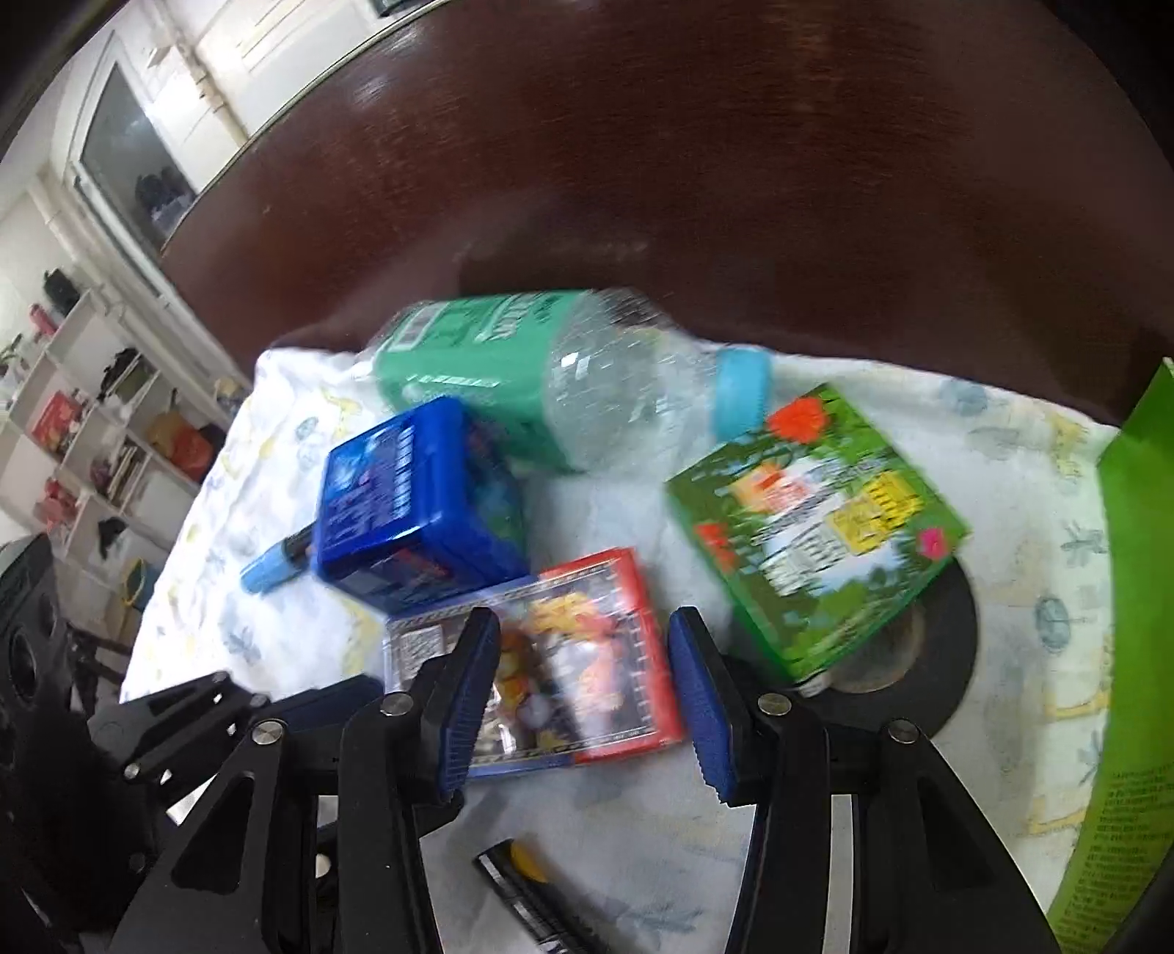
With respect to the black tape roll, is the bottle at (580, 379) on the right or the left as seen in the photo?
left
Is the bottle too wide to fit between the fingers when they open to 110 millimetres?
no
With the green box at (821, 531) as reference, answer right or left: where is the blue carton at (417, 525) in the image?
left
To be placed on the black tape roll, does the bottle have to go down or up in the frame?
down
